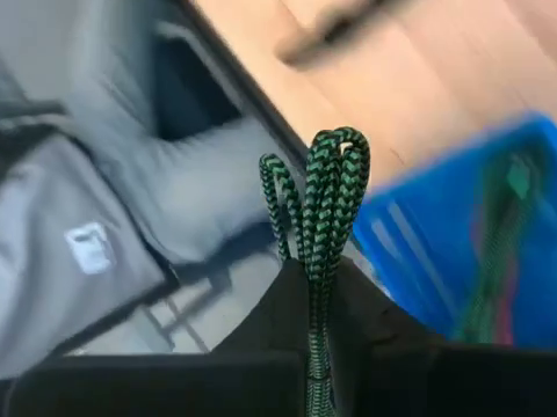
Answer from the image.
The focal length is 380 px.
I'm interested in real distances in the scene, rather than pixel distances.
Prompt: Please determine how far apart the spot at pixel (57,170) and the spot at pixel (193,183) are. Tell me briefly.
Response: 26.1 cm

Prompt: I'd like the distance from the camera to the spot at pixel (519,131). Tell me briefly.
Response: 20.9 cm or so.

Prompt: The spot at pixel (382,17): less than 50 cm from camera?
Response: yes

Prompt: Range to the spot at pixel (167,235)? Tell me briefly.
Response: Depth: 73.1 cm.

Prompt: Find the distance between the spot at pixel (193,183) and the camera. Tell me briefly.
Response: 68.5 cm from the camera.

Prompt: I need the actual distance from the spot at pixel (121,254) to the spot at pixel (519,131), not the on-screen one. Tell me briefly.
Response: Around 71.8 cm.

